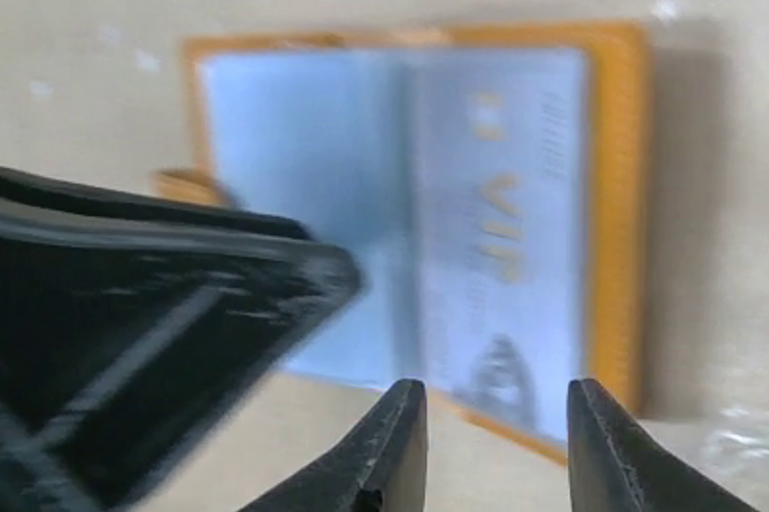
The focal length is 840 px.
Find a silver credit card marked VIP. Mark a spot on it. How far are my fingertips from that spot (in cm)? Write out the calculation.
Where the fingertips would meet: at (495, 395), depth ~ 15.0 cm
Silver credit card marked VIP: at (497, 101), depth ~ 19.6 cm
Forward = object depth - fingertip depth = 19.6 - 15.0 = 4.6 cm
Right of the fingertips ~ 0.0 cm
Down from the fingertips ~ -6.4 cm
Total distance = sqrt(forward**2 + right**2 + down**2) = sqrt(4.6**2 + 0.0**2 + (-6.4)**2) = 7.9 cm
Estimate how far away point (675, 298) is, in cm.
19.8
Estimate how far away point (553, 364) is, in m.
0.205
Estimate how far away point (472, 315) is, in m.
0.218
